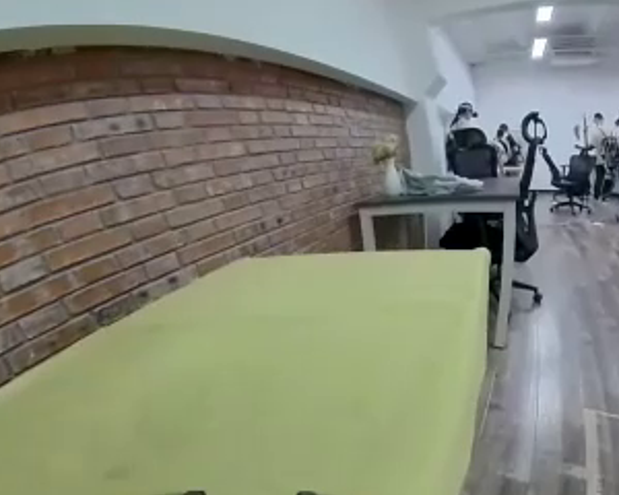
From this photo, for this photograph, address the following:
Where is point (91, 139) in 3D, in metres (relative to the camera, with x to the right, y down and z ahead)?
(-0.546, -0.319, 0.720)

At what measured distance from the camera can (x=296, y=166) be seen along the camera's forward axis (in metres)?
1.46

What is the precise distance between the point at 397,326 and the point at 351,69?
1.75m

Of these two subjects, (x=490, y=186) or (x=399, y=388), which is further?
(x=490, y=186)

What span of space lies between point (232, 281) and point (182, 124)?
0.60 meters

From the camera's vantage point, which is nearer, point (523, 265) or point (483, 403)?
point (483, 403)

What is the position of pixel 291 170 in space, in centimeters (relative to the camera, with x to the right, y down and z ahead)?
(-7.3, -34.4, 143.2)

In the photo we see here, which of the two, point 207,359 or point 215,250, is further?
point 215,250

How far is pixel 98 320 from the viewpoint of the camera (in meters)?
0.68

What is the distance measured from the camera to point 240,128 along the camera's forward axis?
1186 mm

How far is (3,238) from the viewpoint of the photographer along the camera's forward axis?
514 millimetres

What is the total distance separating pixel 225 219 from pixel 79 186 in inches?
19.64

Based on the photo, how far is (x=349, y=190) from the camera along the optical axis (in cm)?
189.3

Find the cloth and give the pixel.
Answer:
(248, 384)

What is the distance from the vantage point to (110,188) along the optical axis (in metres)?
0.75

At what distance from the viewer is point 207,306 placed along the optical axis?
540mm

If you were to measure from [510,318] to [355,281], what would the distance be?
1777 mm

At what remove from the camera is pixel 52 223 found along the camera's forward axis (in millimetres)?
616
